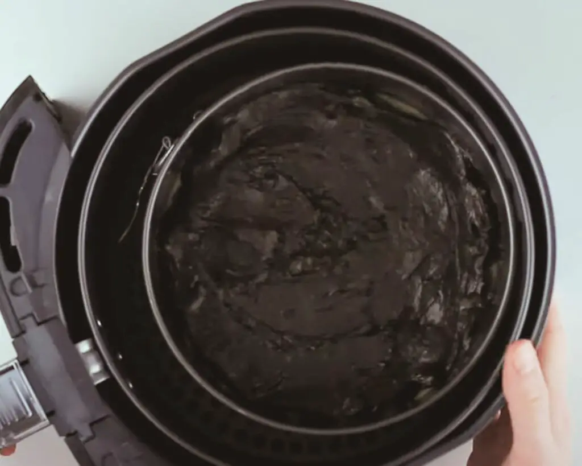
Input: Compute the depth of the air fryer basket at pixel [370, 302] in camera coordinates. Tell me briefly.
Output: Depth: 0.461 m.
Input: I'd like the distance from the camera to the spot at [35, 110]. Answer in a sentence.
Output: The camera is 0.402 m from the spot at [35, 110].
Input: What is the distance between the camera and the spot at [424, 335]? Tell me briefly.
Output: About 0.453 m.
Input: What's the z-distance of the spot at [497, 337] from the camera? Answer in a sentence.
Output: It's about 0.422 m away.
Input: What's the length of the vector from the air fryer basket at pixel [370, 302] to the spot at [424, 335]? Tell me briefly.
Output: Close to 0.030 m.
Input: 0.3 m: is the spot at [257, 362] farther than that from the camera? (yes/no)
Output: Yes
